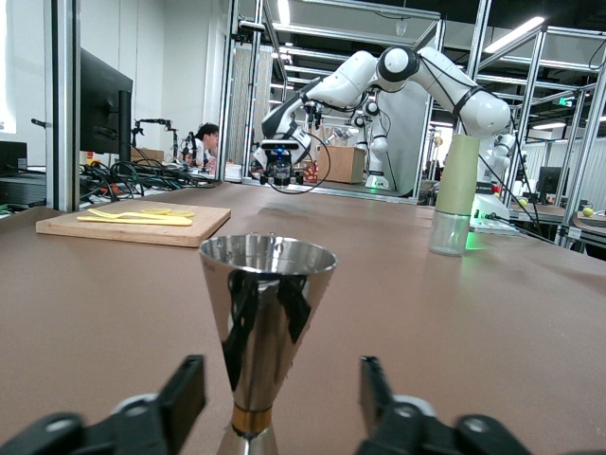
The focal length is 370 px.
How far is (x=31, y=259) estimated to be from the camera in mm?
427

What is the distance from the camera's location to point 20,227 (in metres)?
0.557

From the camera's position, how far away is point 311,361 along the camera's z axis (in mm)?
276

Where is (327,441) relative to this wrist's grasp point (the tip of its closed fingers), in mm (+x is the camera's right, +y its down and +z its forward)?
(22, 51, 33)

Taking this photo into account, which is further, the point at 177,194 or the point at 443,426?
the point at 177,194

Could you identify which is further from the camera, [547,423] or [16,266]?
[16,266]

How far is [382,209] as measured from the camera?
1.501 meters

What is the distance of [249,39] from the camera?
5.985ft

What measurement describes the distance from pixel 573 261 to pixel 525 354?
62.8cm

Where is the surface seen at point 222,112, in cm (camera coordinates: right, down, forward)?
(-41.7, -59.7, 183.5)

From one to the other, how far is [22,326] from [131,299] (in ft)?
0.290

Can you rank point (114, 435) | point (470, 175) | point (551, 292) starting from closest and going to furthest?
point (114, 435) → point (551, 292) → point (470, 175)

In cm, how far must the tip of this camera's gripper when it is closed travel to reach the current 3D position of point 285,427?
6.2

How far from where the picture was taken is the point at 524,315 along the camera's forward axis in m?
0.431

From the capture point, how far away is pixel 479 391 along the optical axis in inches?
10.32

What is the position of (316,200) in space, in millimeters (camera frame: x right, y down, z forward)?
(44, -131, 1557)

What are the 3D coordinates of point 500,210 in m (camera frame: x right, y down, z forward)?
(0.605, -0.064, 1.136)

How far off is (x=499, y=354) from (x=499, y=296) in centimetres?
19.4

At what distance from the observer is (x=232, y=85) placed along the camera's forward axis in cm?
184.0

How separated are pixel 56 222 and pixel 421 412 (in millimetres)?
610

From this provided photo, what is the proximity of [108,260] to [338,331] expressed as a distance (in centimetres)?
30.7

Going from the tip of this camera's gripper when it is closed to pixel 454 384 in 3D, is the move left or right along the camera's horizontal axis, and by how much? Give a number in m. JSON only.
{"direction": "right", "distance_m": 0.119}

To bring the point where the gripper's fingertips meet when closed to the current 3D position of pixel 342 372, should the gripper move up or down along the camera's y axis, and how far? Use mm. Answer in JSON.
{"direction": "down", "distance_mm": 40}

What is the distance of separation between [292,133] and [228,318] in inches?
37.35

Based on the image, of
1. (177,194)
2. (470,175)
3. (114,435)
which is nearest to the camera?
(114,435)

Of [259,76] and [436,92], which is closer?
[436,92]

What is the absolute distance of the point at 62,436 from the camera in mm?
97
